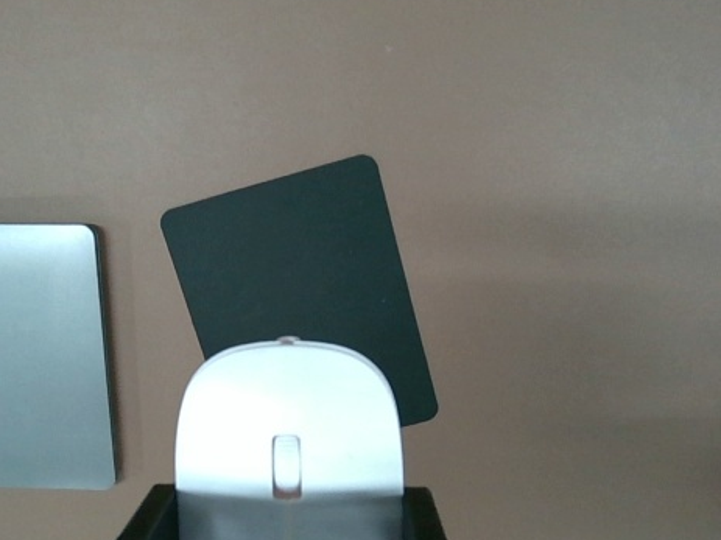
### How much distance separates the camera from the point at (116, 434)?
about 18.2 inches

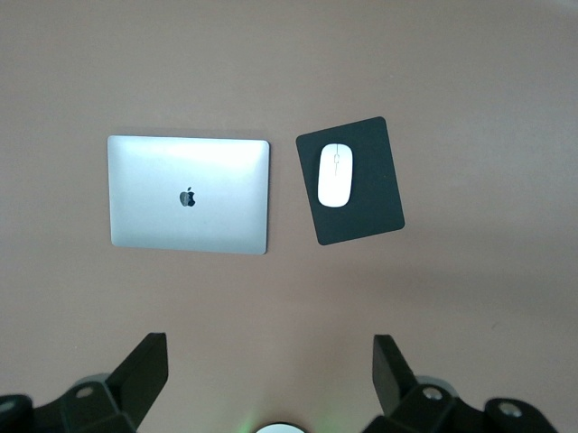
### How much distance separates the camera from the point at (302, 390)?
about 28.0 inches

